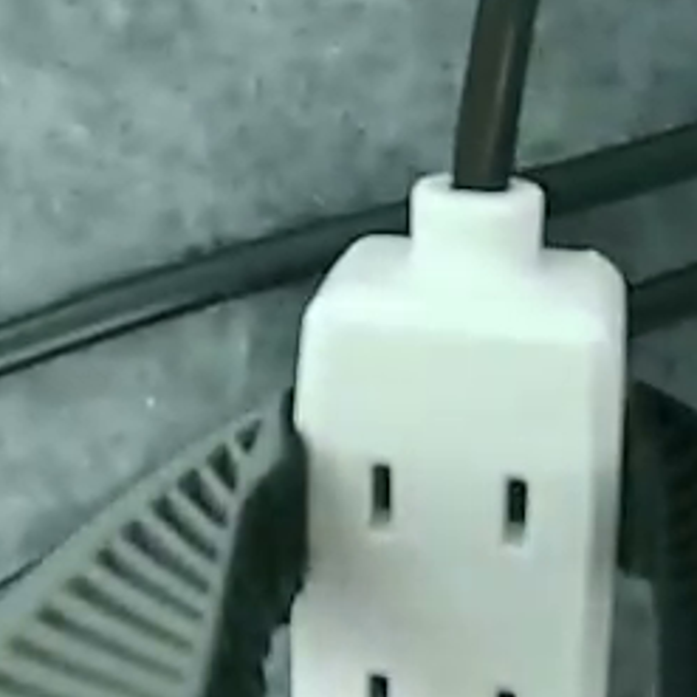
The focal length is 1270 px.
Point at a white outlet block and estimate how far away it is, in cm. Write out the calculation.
Position in the image: (458, 557)
Endpoints: (307, 474), (617, 492)
Apparent span = √((617 - 307)² + (492 - 474)²) = 311 px
Actual span ≈ 2.7 cm
Depth = focal length · actual span / apparent span = 1270 · 2.7 / 311 = 11.0 cm
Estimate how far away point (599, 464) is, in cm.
10.7
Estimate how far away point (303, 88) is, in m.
0.116
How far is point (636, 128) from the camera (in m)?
0.119
